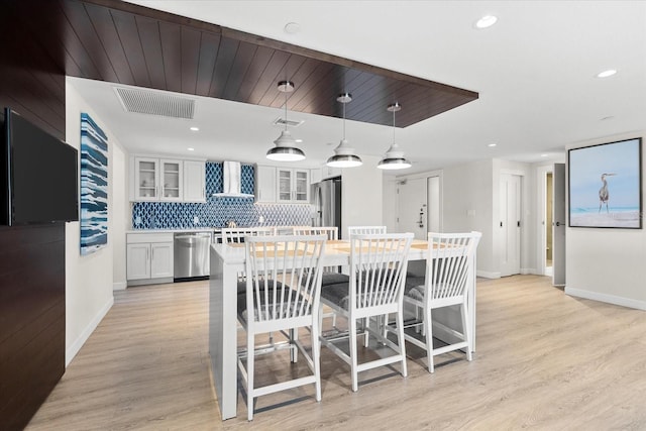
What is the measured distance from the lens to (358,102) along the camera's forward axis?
2861 millimetres

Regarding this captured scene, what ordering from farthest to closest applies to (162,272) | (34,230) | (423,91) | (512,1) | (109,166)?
(162,272), (109,166), (423,91), (34,230), (512,1)

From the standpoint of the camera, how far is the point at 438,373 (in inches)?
94.9

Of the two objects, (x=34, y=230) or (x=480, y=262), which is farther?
(x=480, y=262)

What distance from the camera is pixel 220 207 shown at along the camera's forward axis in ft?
20.8

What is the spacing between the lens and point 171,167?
18.8ft

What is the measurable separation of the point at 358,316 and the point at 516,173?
542 centimetres

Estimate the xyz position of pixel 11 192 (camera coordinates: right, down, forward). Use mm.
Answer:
(-1389, -104, 1479)

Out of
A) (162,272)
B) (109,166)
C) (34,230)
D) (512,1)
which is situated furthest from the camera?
(162,272)

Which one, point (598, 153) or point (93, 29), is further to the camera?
point (598, 153)

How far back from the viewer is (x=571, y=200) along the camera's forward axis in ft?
15.7

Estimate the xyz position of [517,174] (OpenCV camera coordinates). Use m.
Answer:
(3.66, -0.78, 6.24)

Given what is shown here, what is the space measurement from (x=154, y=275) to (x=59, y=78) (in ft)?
12.3

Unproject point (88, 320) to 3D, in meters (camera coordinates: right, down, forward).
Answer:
(-2.19, 0.98, 3.09)

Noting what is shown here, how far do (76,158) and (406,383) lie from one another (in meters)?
2.75

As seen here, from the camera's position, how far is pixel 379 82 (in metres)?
2.45

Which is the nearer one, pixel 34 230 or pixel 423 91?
pixel 34 230

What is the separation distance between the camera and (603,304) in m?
4.30

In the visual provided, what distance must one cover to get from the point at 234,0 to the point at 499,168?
5650mm

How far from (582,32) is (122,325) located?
4404 millimetres

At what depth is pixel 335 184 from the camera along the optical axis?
219 inches

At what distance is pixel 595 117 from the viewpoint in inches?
138

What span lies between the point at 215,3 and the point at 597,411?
122 inches
